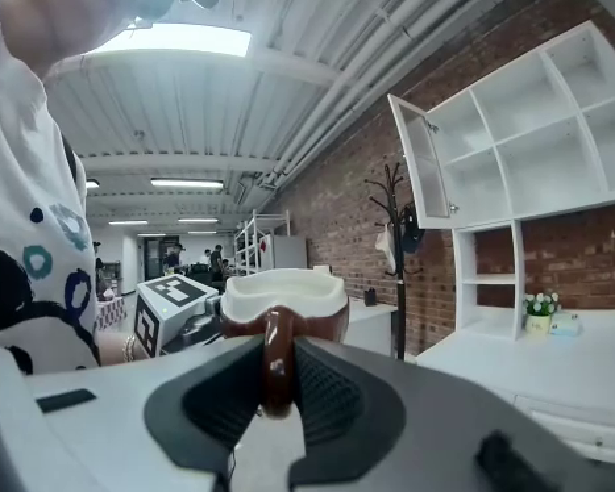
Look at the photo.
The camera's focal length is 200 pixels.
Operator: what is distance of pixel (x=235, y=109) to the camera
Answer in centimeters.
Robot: 198.3
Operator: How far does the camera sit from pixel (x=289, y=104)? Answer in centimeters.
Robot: 204.3
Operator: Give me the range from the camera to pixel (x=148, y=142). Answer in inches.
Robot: 85.8
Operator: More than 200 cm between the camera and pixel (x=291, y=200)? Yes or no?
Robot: yes
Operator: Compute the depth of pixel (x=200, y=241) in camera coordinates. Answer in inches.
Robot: 165.9
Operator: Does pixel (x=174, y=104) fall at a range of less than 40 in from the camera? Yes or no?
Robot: no
